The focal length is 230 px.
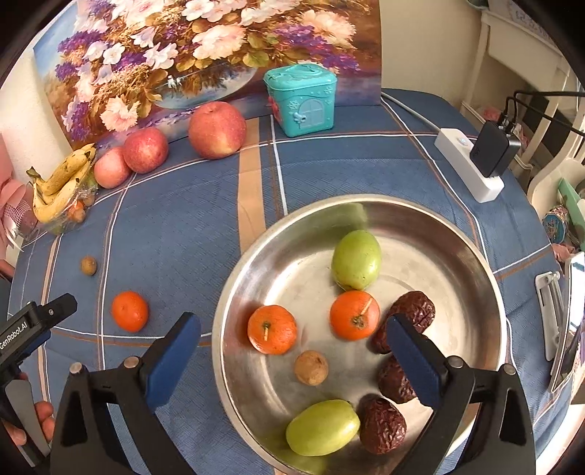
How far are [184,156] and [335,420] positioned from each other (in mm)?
352

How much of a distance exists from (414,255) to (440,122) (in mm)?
284

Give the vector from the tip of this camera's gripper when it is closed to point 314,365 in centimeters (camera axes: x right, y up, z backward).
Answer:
(1.4, -4.1, -0.9)

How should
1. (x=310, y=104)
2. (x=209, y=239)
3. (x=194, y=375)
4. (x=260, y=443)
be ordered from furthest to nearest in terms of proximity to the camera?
(x=310, y=104)
(x=209, y=239)
(x=194, y=375)
(x=260, y=443)

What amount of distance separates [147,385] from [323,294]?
14.5cm

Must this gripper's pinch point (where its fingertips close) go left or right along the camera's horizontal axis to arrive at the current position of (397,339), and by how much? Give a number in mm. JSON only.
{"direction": "right", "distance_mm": 47}

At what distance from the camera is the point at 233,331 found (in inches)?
5.92

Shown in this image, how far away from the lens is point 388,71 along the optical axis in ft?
0.977

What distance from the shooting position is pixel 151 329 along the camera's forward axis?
177 mm

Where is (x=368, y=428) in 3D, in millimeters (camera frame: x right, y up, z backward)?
(52, -120, -110)

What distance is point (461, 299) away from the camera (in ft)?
0.500

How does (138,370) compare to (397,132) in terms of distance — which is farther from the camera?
(397,132)

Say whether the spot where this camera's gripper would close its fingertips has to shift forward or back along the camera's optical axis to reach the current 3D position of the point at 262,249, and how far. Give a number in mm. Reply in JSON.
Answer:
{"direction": "forward", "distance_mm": 39}

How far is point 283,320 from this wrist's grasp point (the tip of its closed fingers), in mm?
23

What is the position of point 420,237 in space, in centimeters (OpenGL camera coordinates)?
(11.4, 1.2, -17.6)

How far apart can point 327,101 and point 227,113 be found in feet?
0.401

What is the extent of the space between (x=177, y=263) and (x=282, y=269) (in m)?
0.106

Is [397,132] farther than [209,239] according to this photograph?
Yes

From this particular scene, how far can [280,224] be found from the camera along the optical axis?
0.174 metres

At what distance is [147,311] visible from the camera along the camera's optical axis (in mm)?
178

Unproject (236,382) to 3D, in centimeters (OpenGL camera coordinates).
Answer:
(-3.8, -9.0, -13.2)

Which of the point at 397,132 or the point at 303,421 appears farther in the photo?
the point at 397,132

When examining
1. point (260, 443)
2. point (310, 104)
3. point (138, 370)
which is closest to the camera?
point (138, 370)

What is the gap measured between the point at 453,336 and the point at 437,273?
5.9 cm

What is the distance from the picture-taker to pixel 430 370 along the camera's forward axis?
2.39 inches

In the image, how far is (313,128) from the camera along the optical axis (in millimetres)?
264

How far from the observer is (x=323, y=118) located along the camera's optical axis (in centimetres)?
25.2
